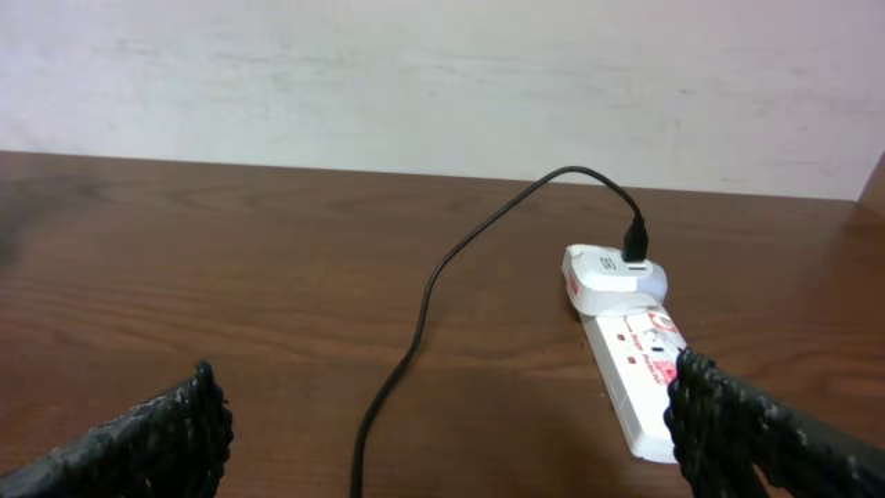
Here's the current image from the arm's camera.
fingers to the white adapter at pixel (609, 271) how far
Approximately 27.6 centimeters
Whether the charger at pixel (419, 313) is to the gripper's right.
No
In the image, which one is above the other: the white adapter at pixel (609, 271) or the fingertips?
The white adapter at pixel (609, 271)
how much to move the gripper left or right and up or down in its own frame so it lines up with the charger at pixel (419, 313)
1.7 centimeters left / 12.9 centimeters down
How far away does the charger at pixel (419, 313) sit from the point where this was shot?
Approximately 36.4 centimeters
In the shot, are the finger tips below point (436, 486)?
No
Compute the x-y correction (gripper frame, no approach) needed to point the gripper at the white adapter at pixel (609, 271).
12.7 centimeters right / 8.6 centimeters down
